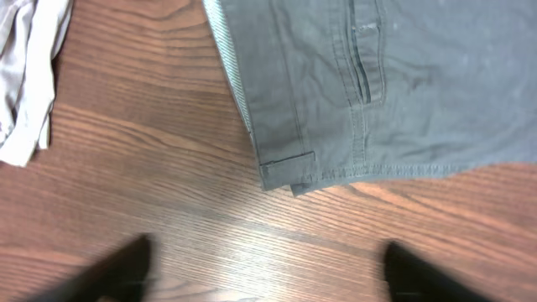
1. Which way should the grey shorts at pixel (383, 85) slide to reach the nearer side edge of the photo, left or right?
right
2. Moving the grey shorts at pixel (383, 85) the greatest distance sideways to touch a side border, which border, right or left, would it touch?
left
